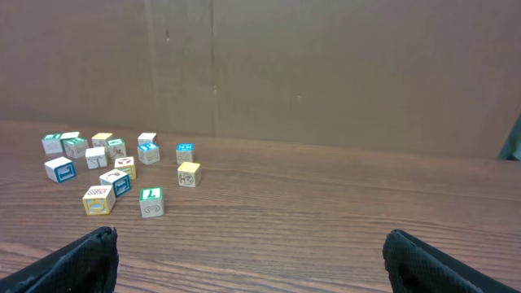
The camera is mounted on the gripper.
[request] If this photo were rotated 90 degrees counterclockwise, would the yellow cube located at (124, 163) end up nearer the bottom or top?
A) top
B) bottom
[reply] B
[request] Coming at the yellow cube located at (124, 163) from the side nearest the gripper: is that from the left or right in the image?
A) right
B) left
[reply] A
[request] Relative to the green-faced cube located at (151, 198), is a leftward gripper move in the camera view a move toward or away from it?
A) toward
B) away from
[reply] A
